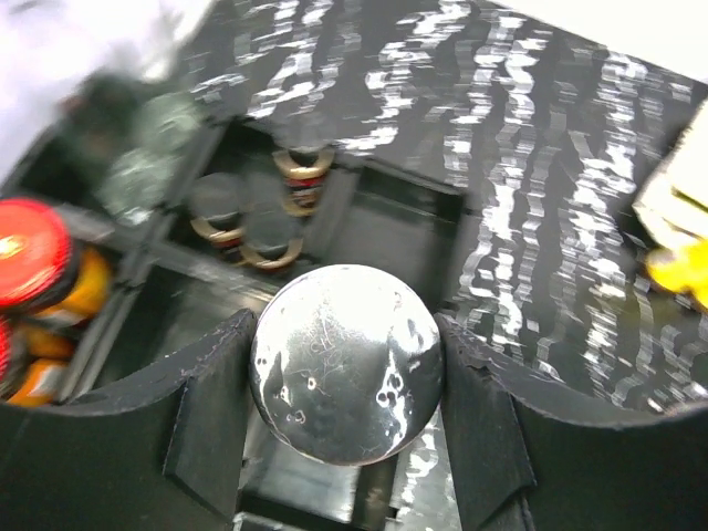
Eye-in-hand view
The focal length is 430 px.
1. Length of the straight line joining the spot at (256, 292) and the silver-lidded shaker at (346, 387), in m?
0.220
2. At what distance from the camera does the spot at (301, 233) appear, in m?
0.337
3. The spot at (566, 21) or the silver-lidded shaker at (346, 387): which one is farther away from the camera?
spot at (566, 21)
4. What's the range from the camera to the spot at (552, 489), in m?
0.066
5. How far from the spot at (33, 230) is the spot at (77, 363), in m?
0.097
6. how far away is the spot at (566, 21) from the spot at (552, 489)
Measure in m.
0.661
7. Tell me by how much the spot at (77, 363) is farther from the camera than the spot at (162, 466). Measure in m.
0.228
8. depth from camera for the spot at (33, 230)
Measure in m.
0.264
